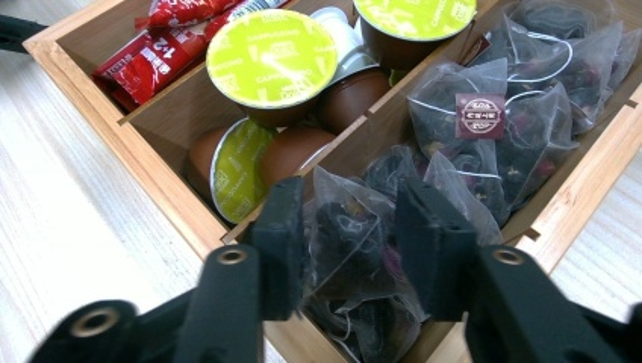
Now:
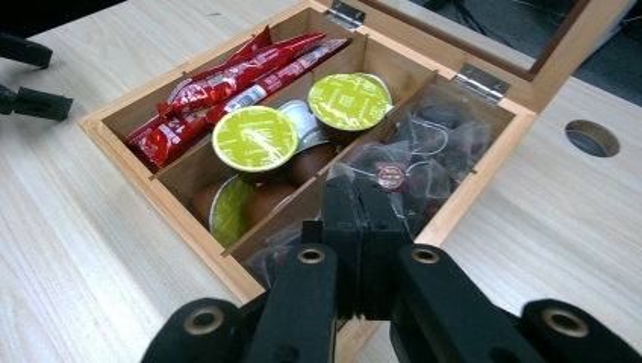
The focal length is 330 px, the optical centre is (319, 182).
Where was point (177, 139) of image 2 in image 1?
[166, 68]
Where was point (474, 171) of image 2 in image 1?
[632, 103]
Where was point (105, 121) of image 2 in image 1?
[62, 43]
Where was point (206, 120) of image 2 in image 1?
[205, 38]
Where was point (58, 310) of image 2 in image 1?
[38, 292]
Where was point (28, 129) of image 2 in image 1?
[2, 67]
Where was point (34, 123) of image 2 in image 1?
[8, 59]
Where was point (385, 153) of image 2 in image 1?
[466, 81]
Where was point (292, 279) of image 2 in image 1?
on the gripper
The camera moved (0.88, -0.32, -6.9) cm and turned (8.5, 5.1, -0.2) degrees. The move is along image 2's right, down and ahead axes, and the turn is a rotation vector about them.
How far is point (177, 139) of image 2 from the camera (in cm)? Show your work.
In image 1: (166, 68)
Lens distortion: small
With the camera's turn undone = (166, 68) rotated by (-8.5, -5.1, 0.2) degrees = (136, 116)
Shift in x = 136 - 177 = -41 px
Pixels from centre = 136 - 319 = -183 px
Depth = (focal length × move right - pixels from centre × move ahead) / shift = (330 × 0.88 - (-183) × (-6.9)) / (-41) = (290.4 - 1262.7) / (-41) = -972.3 / (-41) = 23.7 cm
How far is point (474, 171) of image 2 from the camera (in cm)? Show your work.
In image 1: (632, 103)
Lens distortion: small
With the camera's turn undone = (632, 103) rotated by (-8.5, -5.1, 0.2) degrees = (575, 158)
Shift in x = 575 - 474 = 101 px
Pixels from centre = 575 - 319 = 256 px
Depth = (focal length × move right - pixels from centre × move ahead) / shift = (330 × 0.88 - 256 × (-6.9)) / 101 = (290.4 - (-1766.4)) / 101 = 2056.8 / 101 = 20.4 cm
